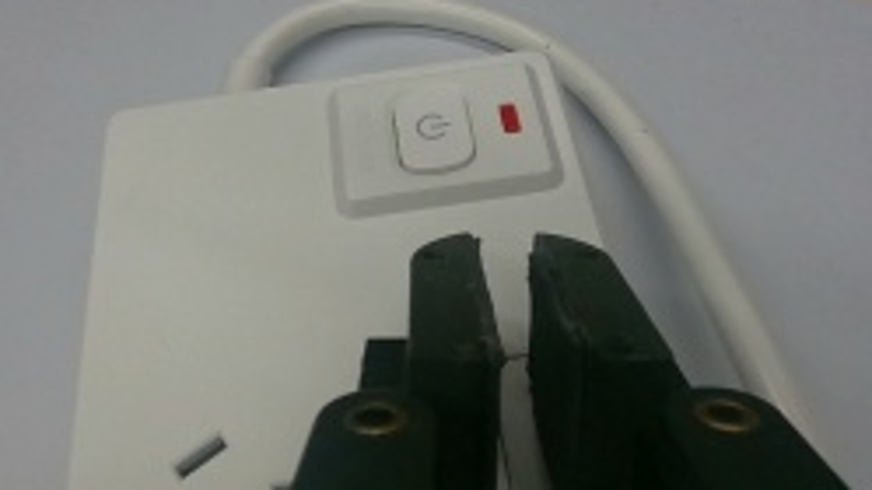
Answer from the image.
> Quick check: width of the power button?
0.5 inches.
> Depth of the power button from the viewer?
5.3 inches.
